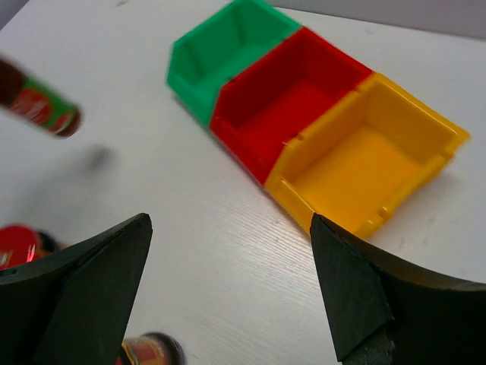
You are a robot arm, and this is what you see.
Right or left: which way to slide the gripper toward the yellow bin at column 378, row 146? right
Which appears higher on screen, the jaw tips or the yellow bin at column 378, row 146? the yellow bin at column 378, row 146
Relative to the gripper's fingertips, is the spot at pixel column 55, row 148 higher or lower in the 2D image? higher
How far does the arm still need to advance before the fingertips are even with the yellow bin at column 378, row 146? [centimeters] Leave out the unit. 20.1
